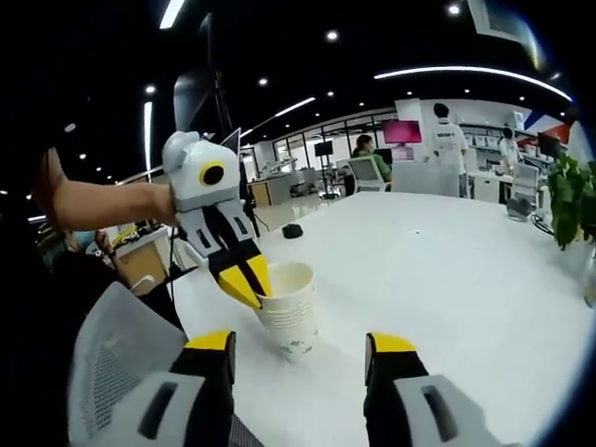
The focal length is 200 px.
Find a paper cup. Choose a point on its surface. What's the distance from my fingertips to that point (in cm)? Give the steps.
Where the fingertips would meet: pixel (314, 319), depth ≈ 12.8 cm
Paper cup: pixel (286, 314), depth ≈ 18.4 cm
Forward = object depth - fingertip depth = 18.4 - 12.8 = 5.6 cm
Right of the fingertips ≈ -2.3 cm
Down from the fingertips ≈ 1.8 cm
Total distance = sqrt(forward^2 + right^2 + down^2) = sqrt(5.6^2 + (-2.3)^2 + 1.8^2) = 6.3 cm
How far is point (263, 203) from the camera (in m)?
5.203
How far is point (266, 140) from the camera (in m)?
5.766
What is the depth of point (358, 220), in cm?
73.0
